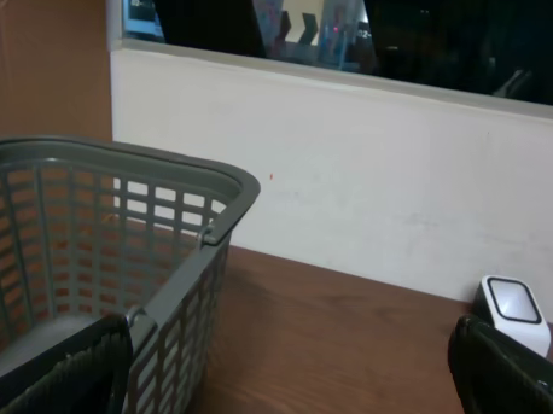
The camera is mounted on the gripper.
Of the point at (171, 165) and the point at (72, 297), the point at (171, 165) is higher.
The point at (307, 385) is 0.0 inches above the work surface.
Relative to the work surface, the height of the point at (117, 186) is 8.9 inches.
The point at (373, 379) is 0.0 inches above the work surface.
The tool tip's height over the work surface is 13.9 inches.
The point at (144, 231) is 7.3 inches above the work surface.
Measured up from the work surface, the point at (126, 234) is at 6.9 inches.
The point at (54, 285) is 3.4 inches above the work surface.
